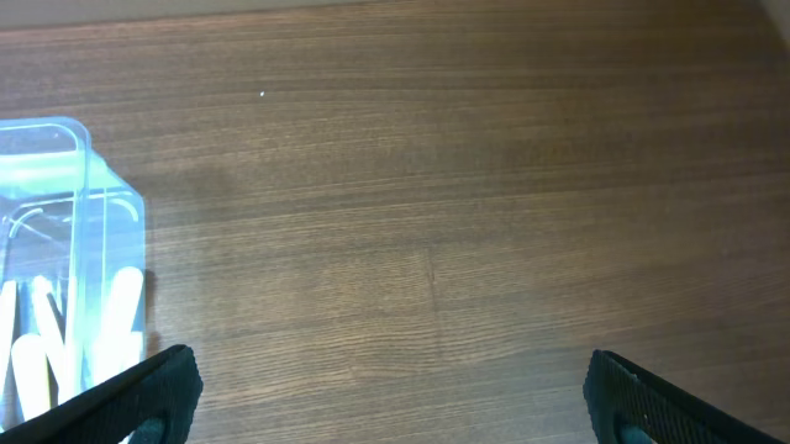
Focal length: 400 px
whats the distance to the container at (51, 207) from the gripper fingers
Measure in millimetres. Just the number.
=> 380
